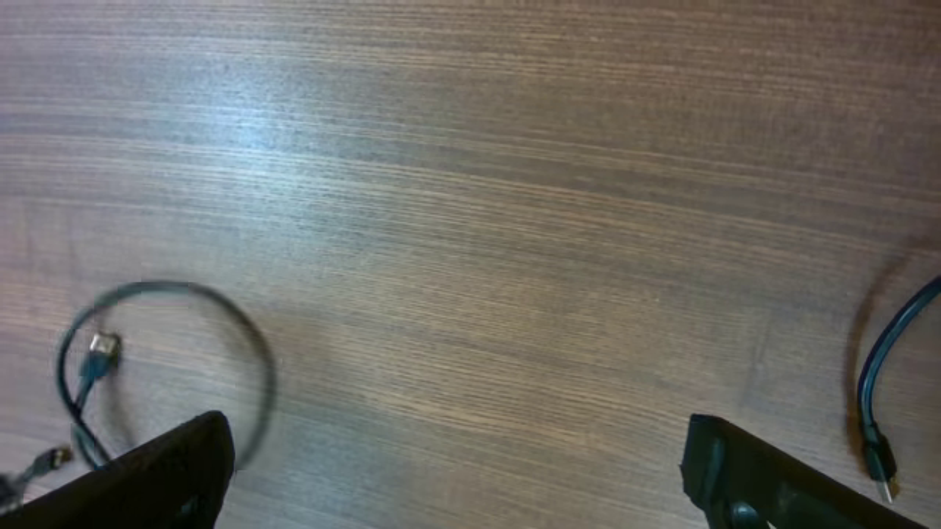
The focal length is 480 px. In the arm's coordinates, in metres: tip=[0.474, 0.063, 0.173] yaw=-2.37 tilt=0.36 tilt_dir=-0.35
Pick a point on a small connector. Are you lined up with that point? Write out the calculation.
Small connector: pixel (877, 450)
Where the gripper would land: (518, 292)
Error right in the image ≈ 0.186 m
Error up in the image ≈ -0.075 m
Image right, in the arm's axes = (cos(yaw), sin(yaw)) = (cos(-2.37), sin(-2.37)) = (-0.717, -0.697)
Image up, in the arm's axes = (-sin(yaw), cos(yaw)) = (0.697, -0.717)
Move = error right · image right + error up · image up = 0.186 · (-0.717, -0.697) + (-0.075) · (0.697, -0.717) = (-0.186, -0.076) m
New position = tip + move = (0.474, 0.063) + (-0.186, -0.076) = (0.288, -0.013) m
Distance to move = √((-0.186)² + (-0.076)²) = 0.201 m
Lined up (within 0.02 m)? 0.201 ≥ 0.02, so no
